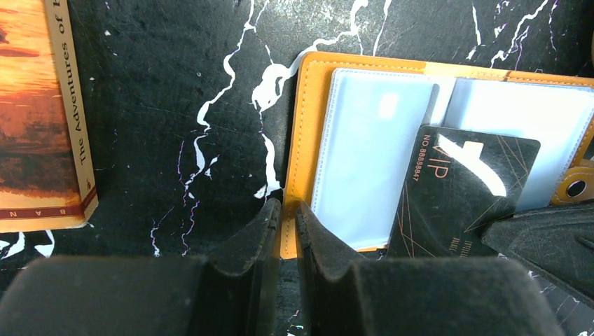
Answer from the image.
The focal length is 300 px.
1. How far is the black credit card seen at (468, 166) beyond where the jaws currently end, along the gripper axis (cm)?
1.4
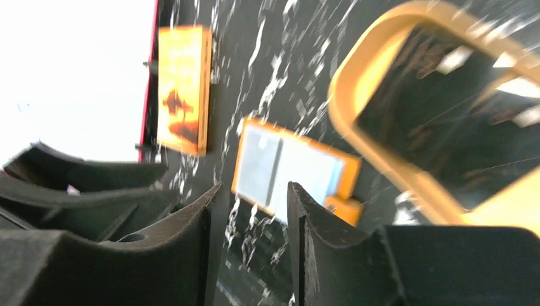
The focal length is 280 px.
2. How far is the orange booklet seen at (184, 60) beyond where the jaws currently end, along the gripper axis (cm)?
27.6
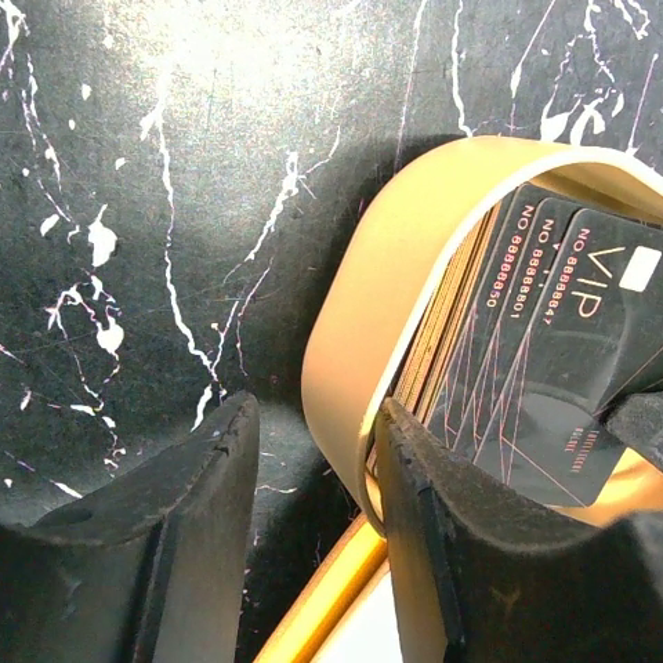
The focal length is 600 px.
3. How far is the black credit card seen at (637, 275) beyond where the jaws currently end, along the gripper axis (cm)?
2.7
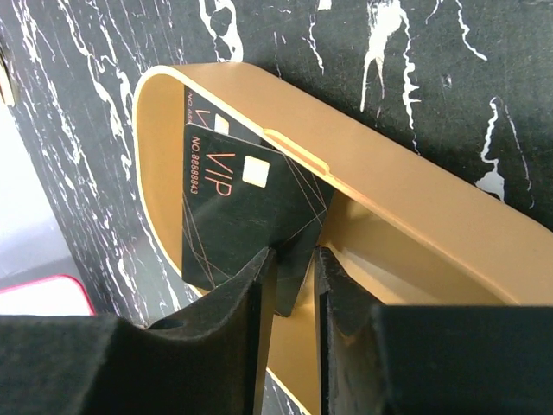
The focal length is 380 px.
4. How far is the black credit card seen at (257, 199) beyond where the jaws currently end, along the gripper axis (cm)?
1.3
